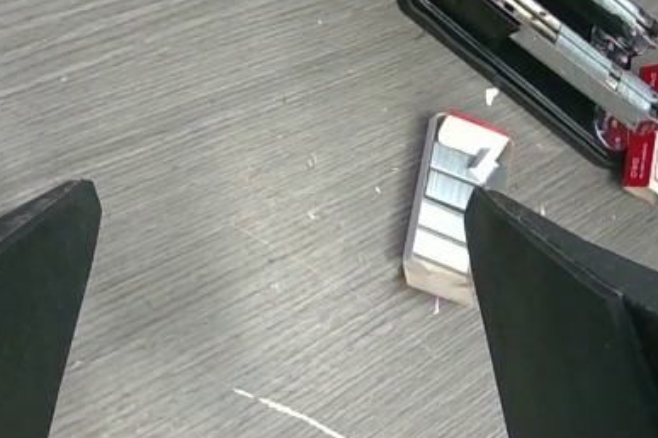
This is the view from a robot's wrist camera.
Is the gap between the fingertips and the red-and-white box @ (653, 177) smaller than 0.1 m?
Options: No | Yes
No

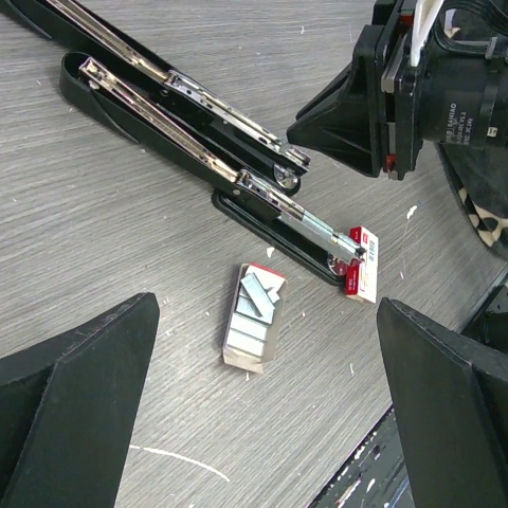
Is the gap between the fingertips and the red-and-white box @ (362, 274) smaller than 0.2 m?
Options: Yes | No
No

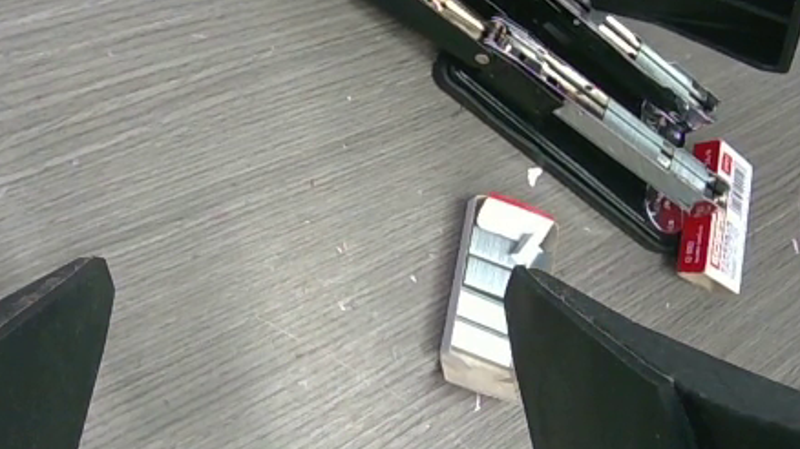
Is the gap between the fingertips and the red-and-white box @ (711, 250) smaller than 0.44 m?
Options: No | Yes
Yes

